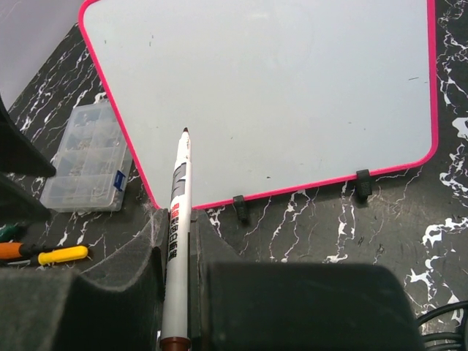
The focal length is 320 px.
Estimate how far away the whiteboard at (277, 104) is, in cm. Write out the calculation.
True size ≈ 35.7 cm
Edge pixels: (112, 104), (436, 104)
Size in the image = 436 - 112 = 324 px
Depth = focal length × true size / size in the image = 320 × 35.7 / 324 = 35.3 cm
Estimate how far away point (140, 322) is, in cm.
6.7
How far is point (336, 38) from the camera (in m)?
0.315
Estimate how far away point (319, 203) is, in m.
0.400
